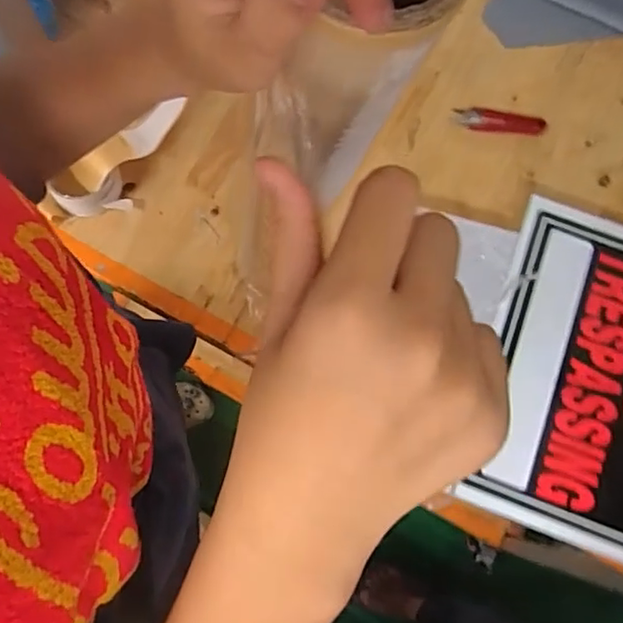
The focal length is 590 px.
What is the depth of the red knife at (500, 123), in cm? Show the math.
Opposite edges: (454, 115), (547, 127)
Physical span parallel to the image plane ≈ 12.0 cm
Span in pixels = √((547 − 454)² + (127 − 115)²) = 94 px
Depth = focal length × physical span ÷ span in pixels = 590 × 12.0 ÷ 94 = 75.3 cm
